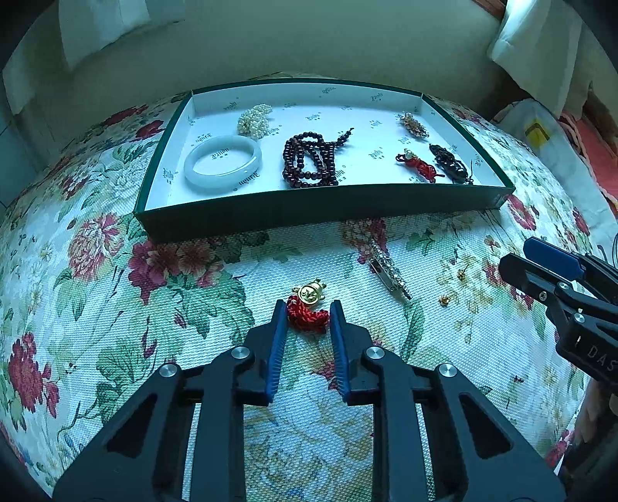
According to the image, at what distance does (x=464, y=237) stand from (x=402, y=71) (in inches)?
20.83

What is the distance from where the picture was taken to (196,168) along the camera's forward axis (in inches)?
7.32

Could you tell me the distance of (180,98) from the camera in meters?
0.33

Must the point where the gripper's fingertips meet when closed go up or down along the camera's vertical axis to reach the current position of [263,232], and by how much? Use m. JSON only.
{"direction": "up", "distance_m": 0.046}

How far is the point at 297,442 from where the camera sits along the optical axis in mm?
92

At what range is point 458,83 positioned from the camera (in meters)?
0.47

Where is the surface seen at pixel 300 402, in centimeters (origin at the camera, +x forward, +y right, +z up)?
(10.4, -0.4, -7.9)

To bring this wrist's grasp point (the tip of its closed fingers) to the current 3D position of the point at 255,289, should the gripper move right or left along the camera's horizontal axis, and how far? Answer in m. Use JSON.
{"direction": "left", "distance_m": 0.031}

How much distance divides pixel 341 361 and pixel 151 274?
0.13 metres

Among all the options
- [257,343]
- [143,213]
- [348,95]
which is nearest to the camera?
[257,343]

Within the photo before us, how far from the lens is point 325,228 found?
0.16 m

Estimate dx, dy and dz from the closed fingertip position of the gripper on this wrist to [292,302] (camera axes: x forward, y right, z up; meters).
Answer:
(-0.004, -0.009, 0.006)

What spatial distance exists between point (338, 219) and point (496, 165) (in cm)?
20.2

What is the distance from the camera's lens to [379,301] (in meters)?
0.14

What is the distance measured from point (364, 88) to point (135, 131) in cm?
34.7

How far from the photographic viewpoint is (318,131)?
230mm

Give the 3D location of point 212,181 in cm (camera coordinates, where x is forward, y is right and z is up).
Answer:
(16.7, -7.4, 5.2)

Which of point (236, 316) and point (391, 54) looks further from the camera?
point (391, 54)

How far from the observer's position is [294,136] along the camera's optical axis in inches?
7.89

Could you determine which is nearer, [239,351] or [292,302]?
[239,351]

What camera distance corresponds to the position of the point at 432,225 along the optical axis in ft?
0.58

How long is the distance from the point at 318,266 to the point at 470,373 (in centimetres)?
12.6

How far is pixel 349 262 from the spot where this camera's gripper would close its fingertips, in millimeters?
42

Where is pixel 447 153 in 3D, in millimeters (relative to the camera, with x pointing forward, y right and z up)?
(219, 155, 108)

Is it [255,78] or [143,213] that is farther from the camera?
[255,78]

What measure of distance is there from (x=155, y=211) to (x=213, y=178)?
0.06 m

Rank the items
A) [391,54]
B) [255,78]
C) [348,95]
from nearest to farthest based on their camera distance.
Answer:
[348,95], [255,78], [391,54]
